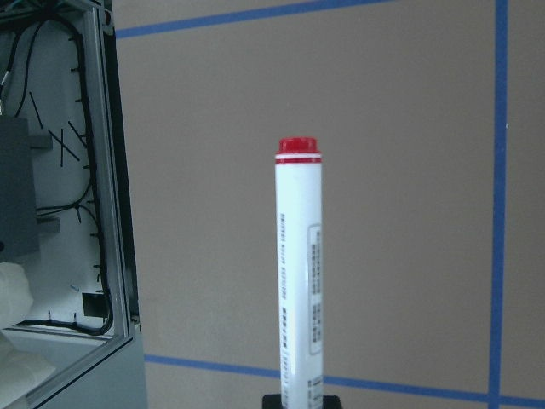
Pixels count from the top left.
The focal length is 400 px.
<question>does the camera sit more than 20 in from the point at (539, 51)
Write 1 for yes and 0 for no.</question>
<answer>0</answer>
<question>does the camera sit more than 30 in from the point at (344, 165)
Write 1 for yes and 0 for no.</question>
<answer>0</answer>
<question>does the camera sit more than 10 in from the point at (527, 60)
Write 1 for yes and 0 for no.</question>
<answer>1</answer>
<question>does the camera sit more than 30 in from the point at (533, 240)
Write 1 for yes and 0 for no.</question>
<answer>0</answer>
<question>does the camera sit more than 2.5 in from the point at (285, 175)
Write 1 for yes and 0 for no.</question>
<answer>1</answer>
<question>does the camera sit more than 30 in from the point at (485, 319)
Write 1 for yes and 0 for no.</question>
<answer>0</answer>
